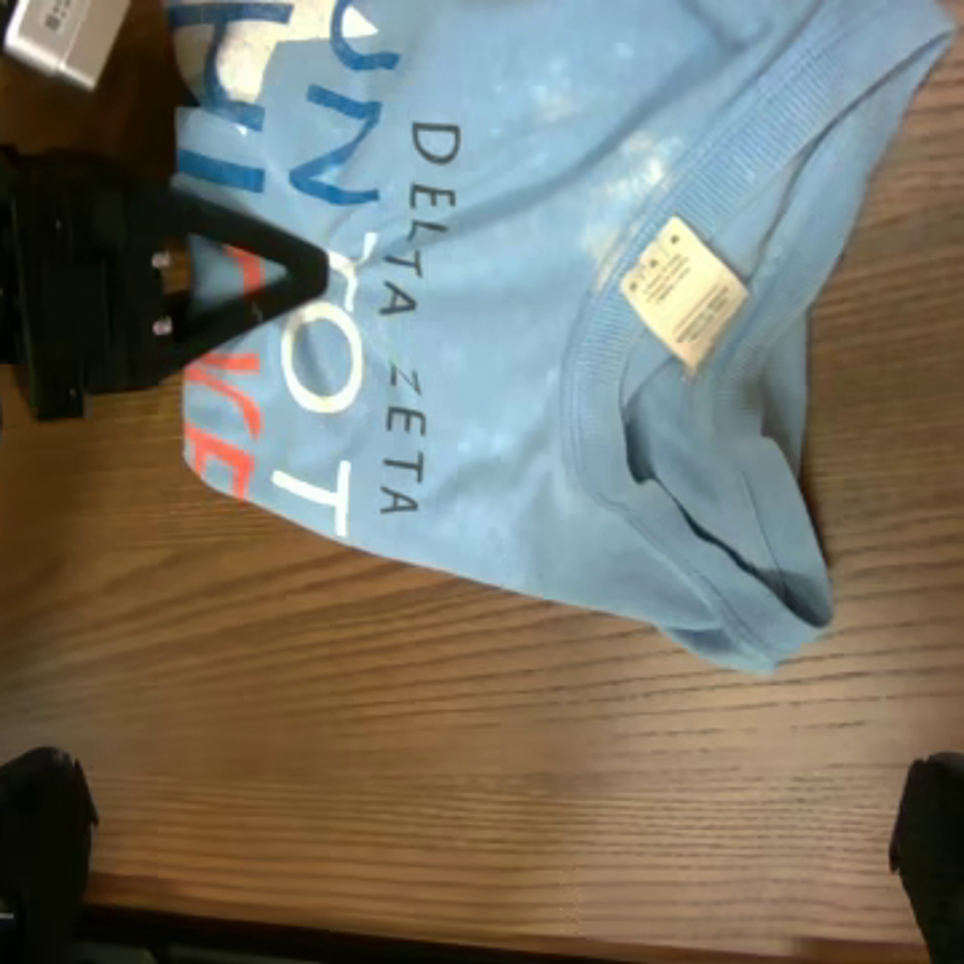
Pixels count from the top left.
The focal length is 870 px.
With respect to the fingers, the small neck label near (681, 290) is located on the right.
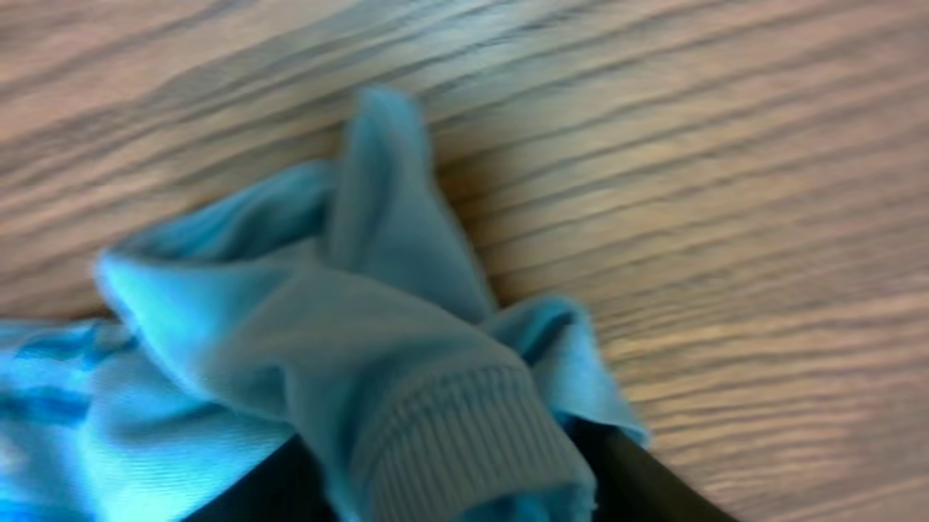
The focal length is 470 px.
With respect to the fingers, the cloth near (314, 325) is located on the left.
